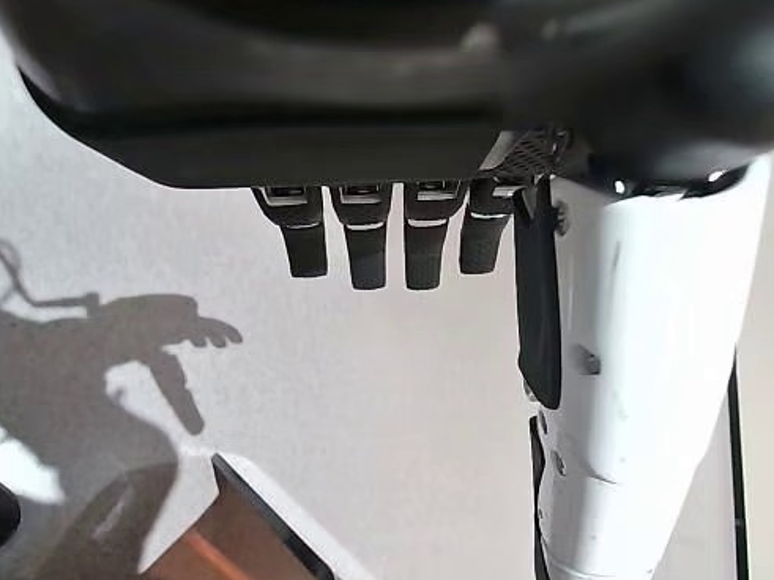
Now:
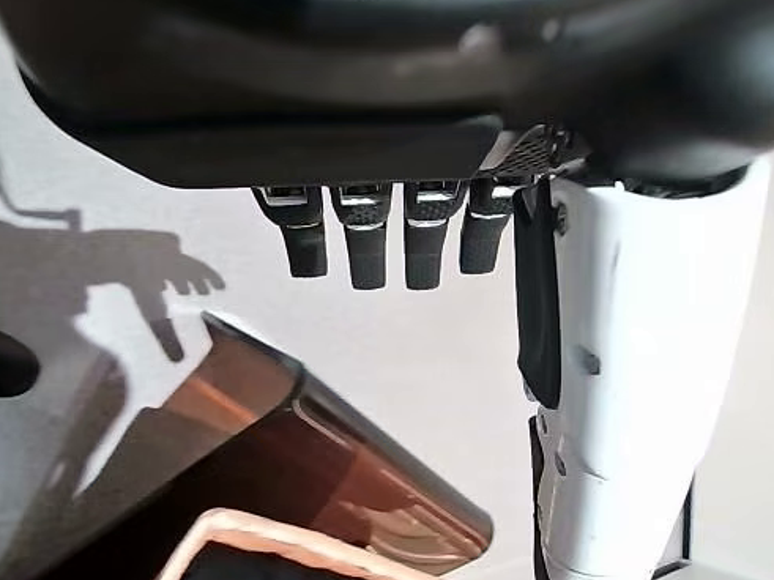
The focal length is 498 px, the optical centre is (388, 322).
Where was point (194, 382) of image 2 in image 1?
[191, 538]
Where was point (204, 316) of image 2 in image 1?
[214, 459]
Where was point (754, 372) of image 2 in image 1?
out of view
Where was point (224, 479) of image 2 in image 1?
out of view
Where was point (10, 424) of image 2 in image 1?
out of view
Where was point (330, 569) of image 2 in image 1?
out of view
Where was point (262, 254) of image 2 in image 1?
[286, 395]
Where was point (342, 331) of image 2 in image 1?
[363, 483]
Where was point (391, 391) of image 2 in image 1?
[413, 557]
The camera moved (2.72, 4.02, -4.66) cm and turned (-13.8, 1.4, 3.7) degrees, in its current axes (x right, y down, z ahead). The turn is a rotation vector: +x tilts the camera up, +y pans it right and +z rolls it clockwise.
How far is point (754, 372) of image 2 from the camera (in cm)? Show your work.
In image 1: out of view, so can't triangulate
Depth: about 117.8 cm
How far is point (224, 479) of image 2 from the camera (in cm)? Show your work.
In image 1: out of view, so can't triangulate
Depth: about 36.9 cm
